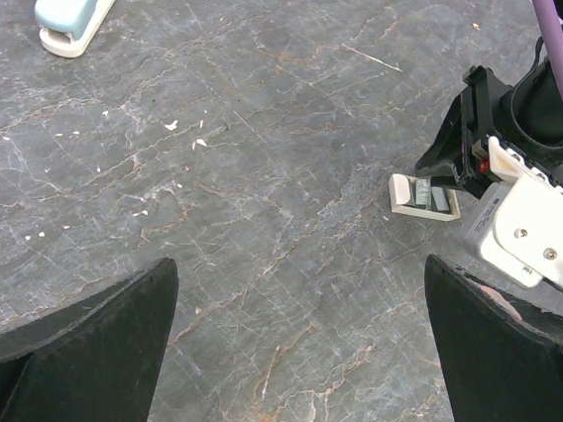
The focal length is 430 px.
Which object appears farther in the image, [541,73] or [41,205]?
[41,205]

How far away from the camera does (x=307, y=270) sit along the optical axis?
1.005ft

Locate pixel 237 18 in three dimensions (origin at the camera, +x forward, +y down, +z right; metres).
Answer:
(0.404, -0.180, -0.041)

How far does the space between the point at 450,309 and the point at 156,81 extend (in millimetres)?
295

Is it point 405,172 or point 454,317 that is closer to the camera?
point 454,317

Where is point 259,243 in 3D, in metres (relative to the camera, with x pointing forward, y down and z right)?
(0.305, 0.023, -0.015)

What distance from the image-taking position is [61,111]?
305 millimetres

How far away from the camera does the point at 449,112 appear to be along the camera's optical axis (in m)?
0.322

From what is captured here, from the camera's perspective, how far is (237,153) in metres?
0.334

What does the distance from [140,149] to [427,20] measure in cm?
38.9

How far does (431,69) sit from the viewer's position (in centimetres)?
46.6

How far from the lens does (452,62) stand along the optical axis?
0.485 metres

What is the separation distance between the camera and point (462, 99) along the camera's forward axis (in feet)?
0.947

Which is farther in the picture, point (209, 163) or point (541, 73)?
point (209, 163)

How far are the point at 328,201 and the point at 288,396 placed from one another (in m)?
0.148

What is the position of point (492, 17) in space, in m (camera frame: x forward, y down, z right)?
(0.567, -0.264, 0.287)

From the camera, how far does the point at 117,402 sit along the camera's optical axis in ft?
0.338

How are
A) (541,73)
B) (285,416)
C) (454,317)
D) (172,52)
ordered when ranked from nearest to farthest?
(454,317)
(541,73)
(285,416)
(172,52)

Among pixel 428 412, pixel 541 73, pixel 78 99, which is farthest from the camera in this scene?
pixel 78 99

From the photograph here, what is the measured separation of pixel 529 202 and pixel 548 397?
14.3 centimetres

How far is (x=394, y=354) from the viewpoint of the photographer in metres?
0.296

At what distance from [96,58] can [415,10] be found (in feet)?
1.227

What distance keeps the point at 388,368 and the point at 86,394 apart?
9.53 inches
